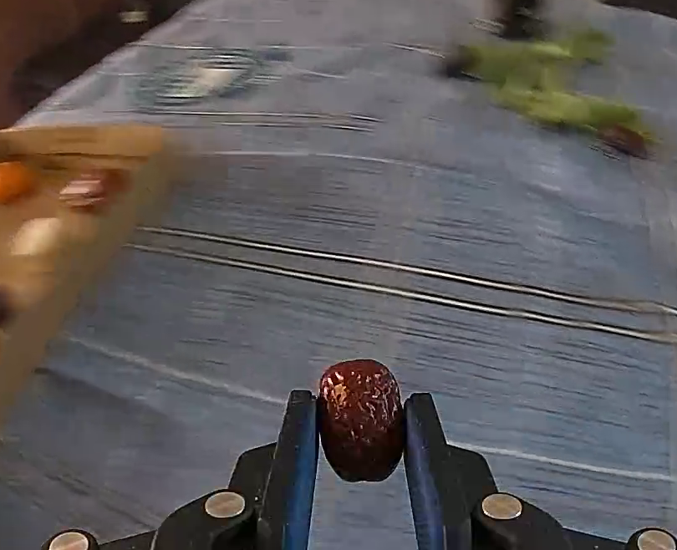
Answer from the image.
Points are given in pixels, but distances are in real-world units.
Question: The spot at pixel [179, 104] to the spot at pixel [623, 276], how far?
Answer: 37.4cm

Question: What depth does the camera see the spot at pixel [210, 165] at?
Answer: 34.0cm

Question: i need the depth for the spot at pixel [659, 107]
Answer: 34.7cm

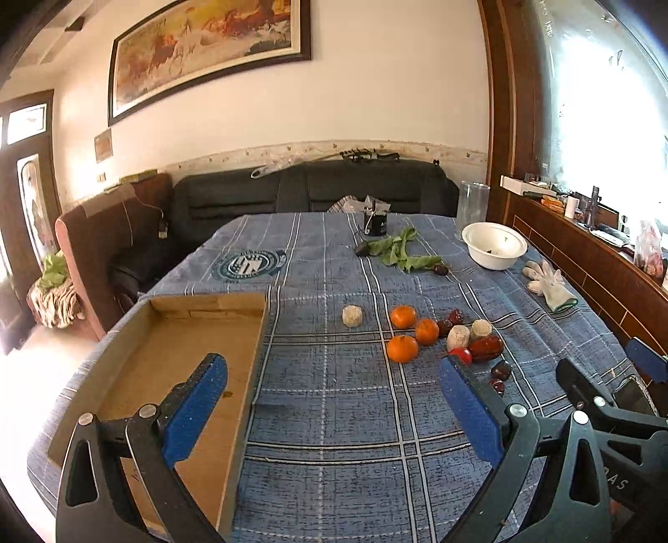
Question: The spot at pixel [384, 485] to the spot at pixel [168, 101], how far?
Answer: 230.2cm

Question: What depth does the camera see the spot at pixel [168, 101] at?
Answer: 129.0cm

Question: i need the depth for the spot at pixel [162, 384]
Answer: 23.3cm

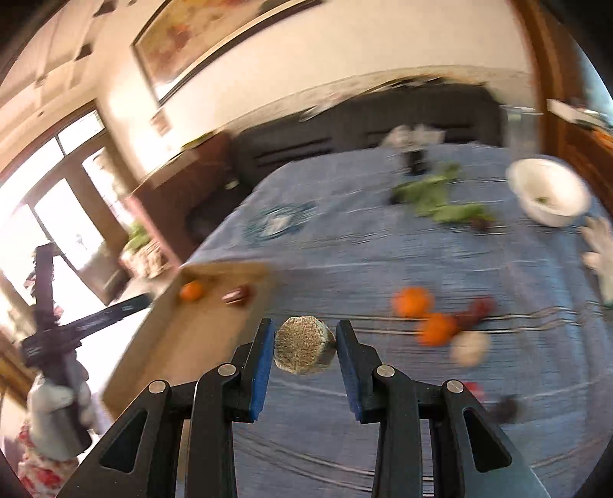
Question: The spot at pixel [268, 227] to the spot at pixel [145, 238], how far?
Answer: 213.0cm

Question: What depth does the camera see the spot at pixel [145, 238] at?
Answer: 195.9cm

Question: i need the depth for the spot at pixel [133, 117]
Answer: 189.4cm

